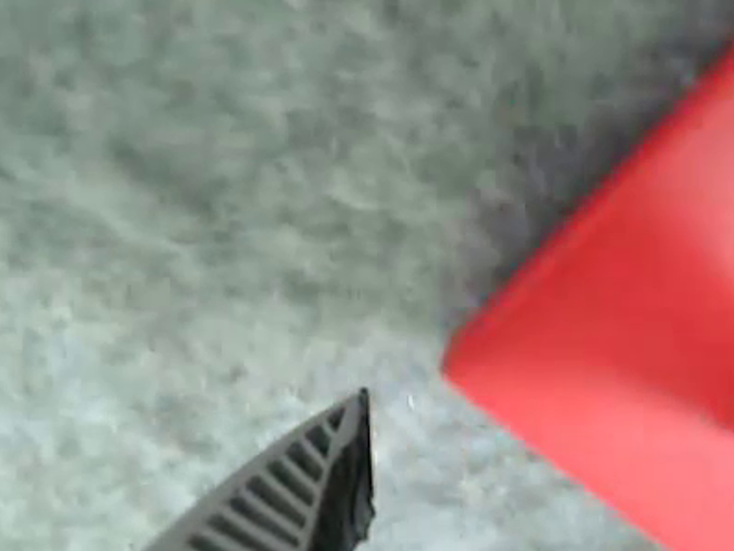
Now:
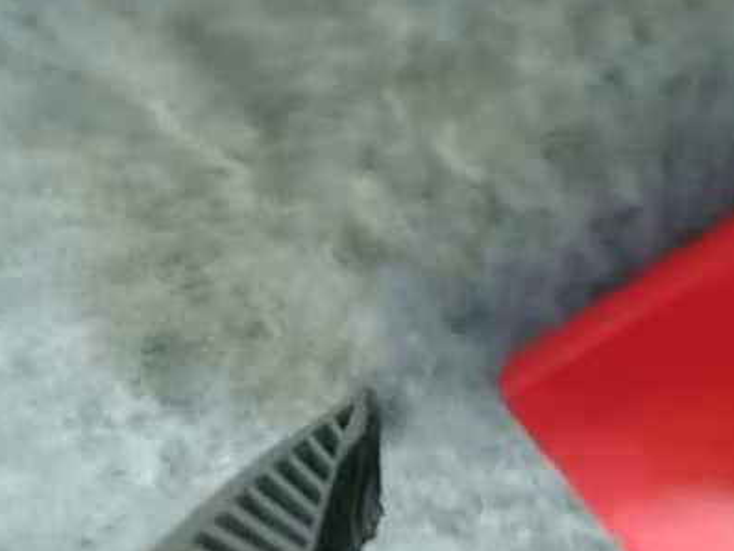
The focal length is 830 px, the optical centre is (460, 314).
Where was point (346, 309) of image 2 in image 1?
[303, 340]
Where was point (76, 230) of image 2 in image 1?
[78, 328]
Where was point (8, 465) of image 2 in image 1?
[77, 529]
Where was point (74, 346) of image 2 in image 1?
[102, 421]
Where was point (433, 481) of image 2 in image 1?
[415, 464]
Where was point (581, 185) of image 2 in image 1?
[457, 195]
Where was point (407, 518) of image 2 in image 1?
[403, 499]
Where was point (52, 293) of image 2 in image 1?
[73, 382]
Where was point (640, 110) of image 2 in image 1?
[484, 123]
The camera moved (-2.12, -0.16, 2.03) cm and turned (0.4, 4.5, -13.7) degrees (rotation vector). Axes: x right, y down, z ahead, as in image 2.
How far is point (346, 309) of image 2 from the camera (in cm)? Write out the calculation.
Same point in image 1: (303, 340)
Lens distortion: small
Without the rotation = (303, 340) rotated by (-0.4, -4.5, 13.7) degrees = (232, 300)
Disparity in x = 232 - 346 = -114 px
Pixels from centre = 232 - 460 = -228 px
Depth = (focal length * move right - pixels from centre * move ahead) / disparity = (830 * (-2.12) - (-228) * 2.03) / (-114) = (-1759.6 - (-462.84)) / (-114) = -1296.76 / (-114) = 11.4 cm
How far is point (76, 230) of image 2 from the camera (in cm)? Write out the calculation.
Same point in image 1: (78, 328)
Lens distortion: small
Without the rotation = (78, 328) rotated by (-0.4, -4.5, 13.7) degrees = (4, 232)
Disparity in x = 4 - 76 = -72 px
Pixels from centre = 4 - 460 = -456 px
Depth = (focal length * move right - pixels from centre * move ahead) / disparity = (830 * (-2.12) - (-456) * 2.03) / (-72) = (-1759.6 - (-925.68)) / (-72) = -833.92 / (-72) = 11.6 cm
